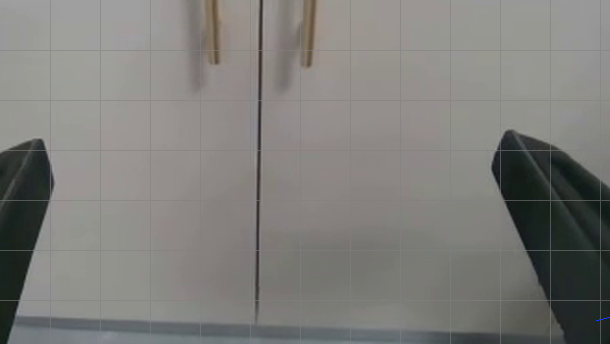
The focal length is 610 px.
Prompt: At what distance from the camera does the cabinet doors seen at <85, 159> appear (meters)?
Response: 0.607 m

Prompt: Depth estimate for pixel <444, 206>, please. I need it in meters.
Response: 0.681 m

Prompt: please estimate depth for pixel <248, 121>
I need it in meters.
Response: 0.586 m

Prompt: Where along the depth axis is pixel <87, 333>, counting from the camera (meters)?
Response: 0.896 m

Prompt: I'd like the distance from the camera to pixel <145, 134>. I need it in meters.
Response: 0.589 m

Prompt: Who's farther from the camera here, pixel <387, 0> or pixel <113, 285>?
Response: pixel <113, 285>

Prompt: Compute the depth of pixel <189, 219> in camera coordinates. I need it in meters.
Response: 0.676 m

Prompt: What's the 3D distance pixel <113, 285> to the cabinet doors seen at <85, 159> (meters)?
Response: 0.219 m

